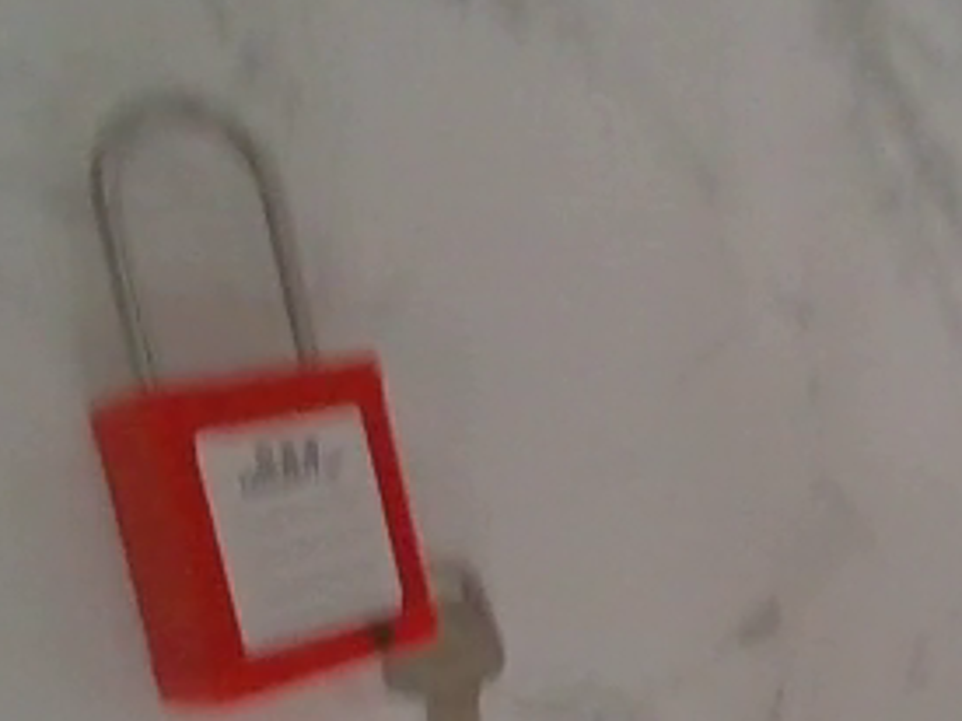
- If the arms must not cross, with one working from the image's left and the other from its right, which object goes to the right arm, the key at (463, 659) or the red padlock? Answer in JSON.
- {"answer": "the key"}
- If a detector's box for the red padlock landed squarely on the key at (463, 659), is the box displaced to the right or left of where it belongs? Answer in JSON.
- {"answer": "right"}
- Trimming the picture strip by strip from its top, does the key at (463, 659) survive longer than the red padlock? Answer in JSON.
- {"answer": "yes"}
